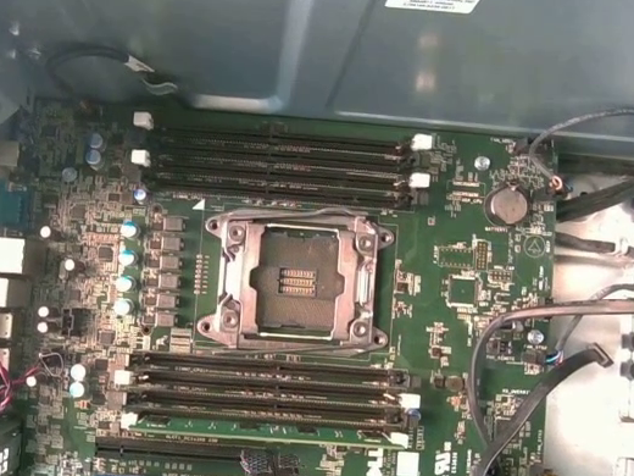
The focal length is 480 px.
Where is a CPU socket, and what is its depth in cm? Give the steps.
Pixel: (298, 270)
Edges: (219, 278), (374, 280)
Span in pixels = √((374 - 219)² + (280 - 278)²) = 155 px
True span ≈ 8.4 cm
Depth = focal length · true span / span in pixels = 480 · 8.4 / 155 = 26.0 cm
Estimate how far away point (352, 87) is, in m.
0.230
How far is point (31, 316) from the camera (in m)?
0.261
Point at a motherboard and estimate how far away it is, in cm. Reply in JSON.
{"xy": [257, 282], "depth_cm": 26.2}
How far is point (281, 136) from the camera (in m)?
0.267
